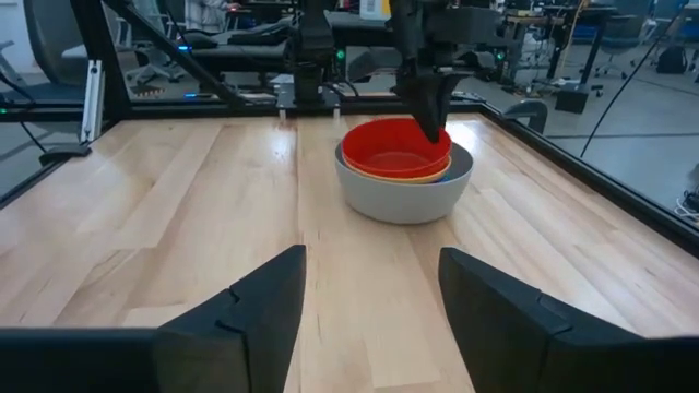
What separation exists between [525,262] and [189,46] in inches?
42.15

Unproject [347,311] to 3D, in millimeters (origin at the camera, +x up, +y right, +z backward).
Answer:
(-94, 1, -292)

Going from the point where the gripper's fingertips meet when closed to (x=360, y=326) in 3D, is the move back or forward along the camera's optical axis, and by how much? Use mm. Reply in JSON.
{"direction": "forward", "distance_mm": 171}

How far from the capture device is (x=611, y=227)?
1.364ft

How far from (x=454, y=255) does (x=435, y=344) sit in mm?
201

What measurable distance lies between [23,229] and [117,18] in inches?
18.08

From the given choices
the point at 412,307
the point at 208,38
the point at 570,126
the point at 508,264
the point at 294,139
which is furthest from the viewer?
the point at 570,126

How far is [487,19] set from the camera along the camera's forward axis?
1.142ft

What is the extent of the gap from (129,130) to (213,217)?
36.1cm

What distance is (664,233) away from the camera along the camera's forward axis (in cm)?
39.5

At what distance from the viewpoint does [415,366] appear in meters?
0.253

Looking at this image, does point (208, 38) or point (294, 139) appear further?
point (208, 38)

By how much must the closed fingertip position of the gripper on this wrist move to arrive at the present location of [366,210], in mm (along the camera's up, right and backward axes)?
(5, 11, -285)

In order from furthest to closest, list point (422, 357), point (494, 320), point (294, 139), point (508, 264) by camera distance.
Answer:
point (294, 139), point (508, 264), point (422, 357), point (494, 320)

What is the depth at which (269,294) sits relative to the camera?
7.2 centimetres

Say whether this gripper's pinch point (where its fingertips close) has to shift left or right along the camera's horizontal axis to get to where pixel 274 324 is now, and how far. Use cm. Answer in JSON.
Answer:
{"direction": "left", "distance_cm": 2.6}

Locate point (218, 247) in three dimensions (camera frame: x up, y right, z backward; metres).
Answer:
(-0.050, -0.128, -0.355)

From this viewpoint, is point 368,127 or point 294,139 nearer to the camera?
point 368,127

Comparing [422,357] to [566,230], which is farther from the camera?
[566,230]

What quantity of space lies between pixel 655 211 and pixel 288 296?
0.493 m

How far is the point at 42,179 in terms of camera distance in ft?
1.513

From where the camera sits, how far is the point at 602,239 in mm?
397

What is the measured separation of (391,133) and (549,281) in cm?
24.1

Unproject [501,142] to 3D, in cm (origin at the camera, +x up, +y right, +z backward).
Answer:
(9.9, 27.7, -62.8)

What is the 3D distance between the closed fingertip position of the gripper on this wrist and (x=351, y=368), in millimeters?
173

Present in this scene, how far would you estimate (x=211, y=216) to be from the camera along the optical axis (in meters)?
0.399

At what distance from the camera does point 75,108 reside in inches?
26.53
